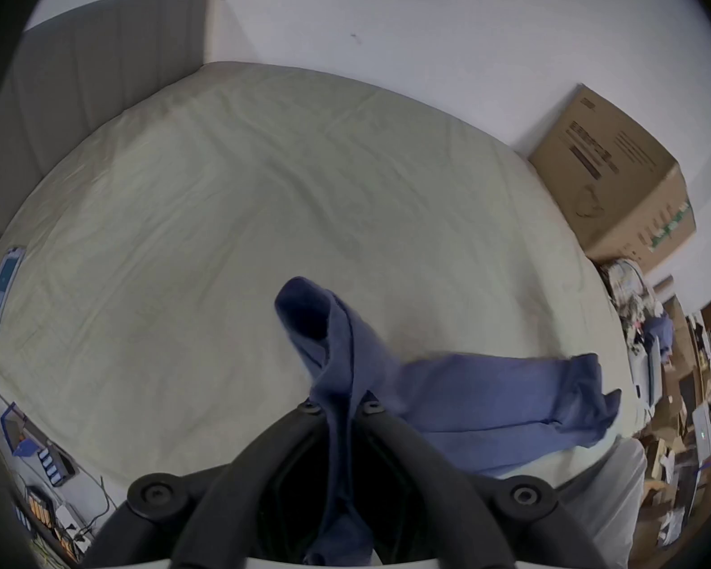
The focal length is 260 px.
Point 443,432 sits 0.227 metres from the camera.
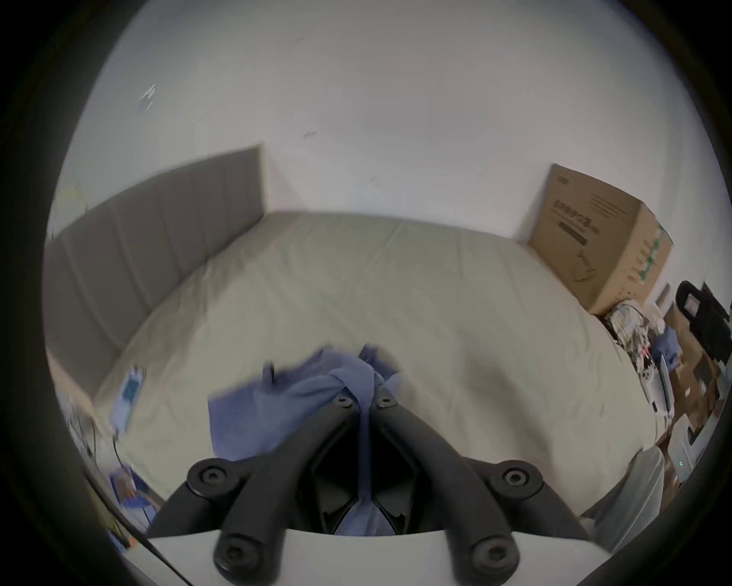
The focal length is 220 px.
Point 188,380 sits 0.306 metres from the camera.
